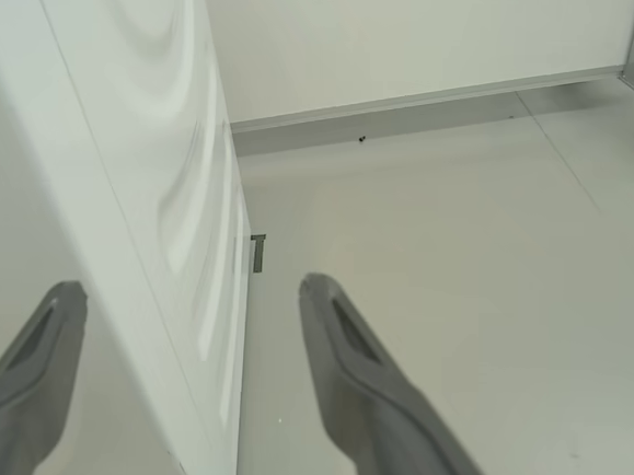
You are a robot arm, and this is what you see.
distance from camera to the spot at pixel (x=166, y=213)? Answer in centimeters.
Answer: ~36 cm
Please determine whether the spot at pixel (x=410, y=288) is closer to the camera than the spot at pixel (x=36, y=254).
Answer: nope
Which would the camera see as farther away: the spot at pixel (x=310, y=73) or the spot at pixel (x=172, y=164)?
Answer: the spot at pixel (x=310, y=73)
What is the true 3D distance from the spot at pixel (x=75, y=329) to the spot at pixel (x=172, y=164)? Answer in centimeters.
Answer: ~31 cm
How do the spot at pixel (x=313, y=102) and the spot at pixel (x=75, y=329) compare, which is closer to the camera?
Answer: the spot at pixel (x=75, y=329)
